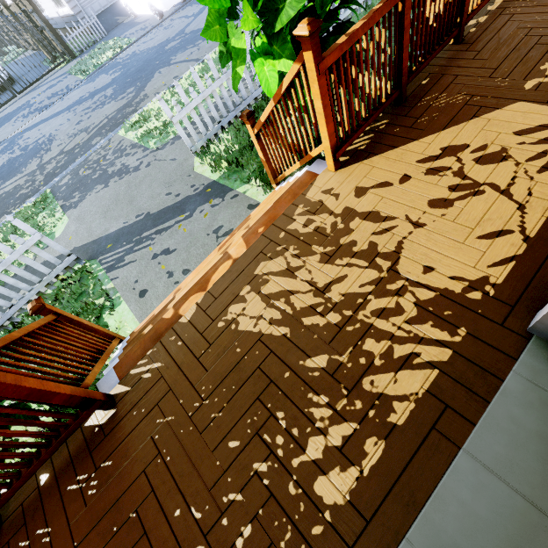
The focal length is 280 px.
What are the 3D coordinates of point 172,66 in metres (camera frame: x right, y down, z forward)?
(-3.32, -6.80, 9.24)

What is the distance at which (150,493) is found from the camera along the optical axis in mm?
1795

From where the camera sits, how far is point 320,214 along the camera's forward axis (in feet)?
8.25

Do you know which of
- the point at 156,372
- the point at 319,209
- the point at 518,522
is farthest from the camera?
the point at 319,209

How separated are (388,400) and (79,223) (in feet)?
20.9

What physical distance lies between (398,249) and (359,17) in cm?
658

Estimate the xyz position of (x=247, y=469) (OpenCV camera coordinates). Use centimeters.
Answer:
(-16, 117, 168)

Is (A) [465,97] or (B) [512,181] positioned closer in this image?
(B) [512,181]

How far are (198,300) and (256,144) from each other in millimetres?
2072

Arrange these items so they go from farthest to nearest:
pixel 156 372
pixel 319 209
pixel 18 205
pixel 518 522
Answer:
pixel 18 205 → pixel 319 209 → pixel 156 372 → pixel 518 522

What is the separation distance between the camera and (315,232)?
2.43 meters

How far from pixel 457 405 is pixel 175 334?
2025 mm

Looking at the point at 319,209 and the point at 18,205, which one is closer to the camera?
the point at 319,209

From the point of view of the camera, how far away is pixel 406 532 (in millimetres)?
1327

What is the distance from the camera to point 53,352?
7.23 feet

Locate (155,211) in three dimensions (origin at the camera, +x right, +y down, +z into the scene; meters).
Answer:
(-2.07, -1.10, 4.96)

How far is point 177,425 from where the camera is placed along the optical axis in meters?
1.96

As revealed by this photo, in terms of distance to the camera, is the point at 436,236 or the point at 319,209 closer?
the point at 436,236

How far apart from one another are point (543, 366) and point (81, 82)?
17003mm

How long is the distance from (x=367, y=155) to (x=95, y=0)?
21772 millimetres

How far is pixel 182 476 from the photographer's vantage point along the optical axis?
1.78 metres

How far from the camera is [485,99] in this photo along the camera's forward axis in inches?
101

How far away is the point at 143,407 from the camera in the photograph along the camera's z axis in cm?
212
